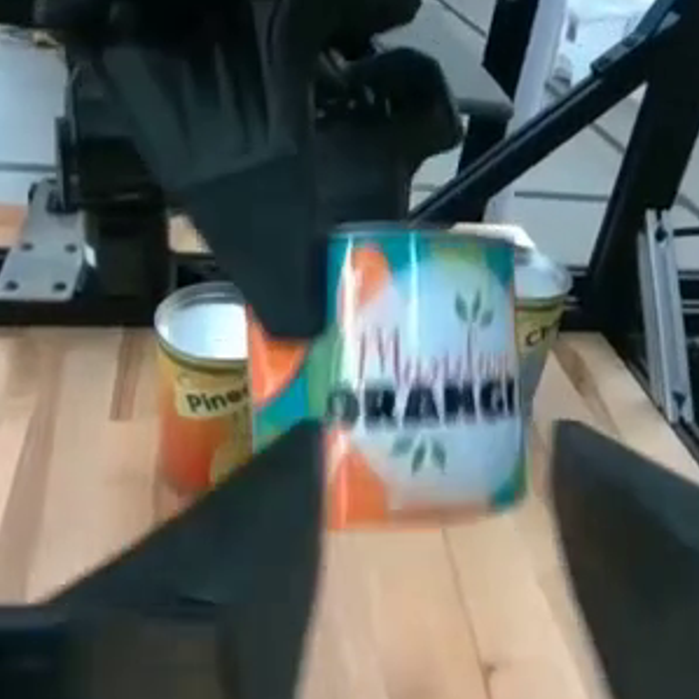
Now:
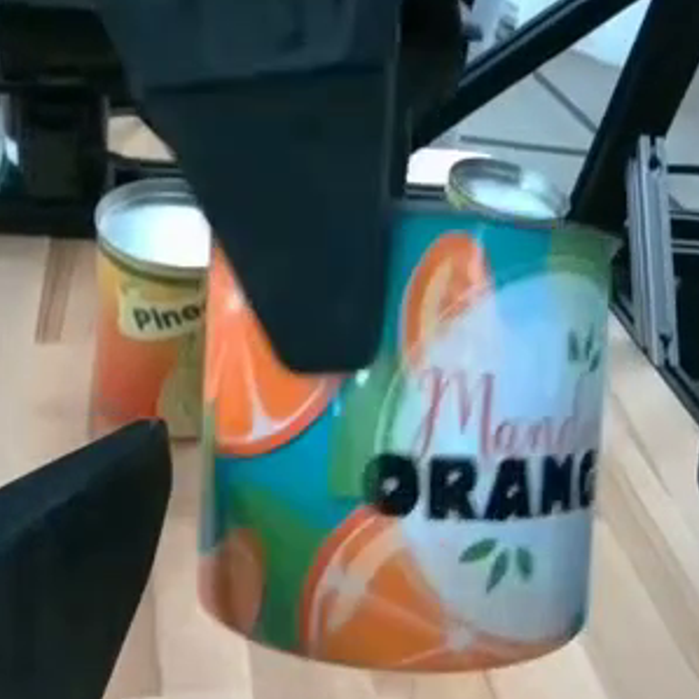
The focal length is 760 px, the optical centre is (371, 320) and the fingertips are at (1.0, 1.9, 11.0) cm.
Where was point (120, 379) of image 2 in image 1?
[179, 452]
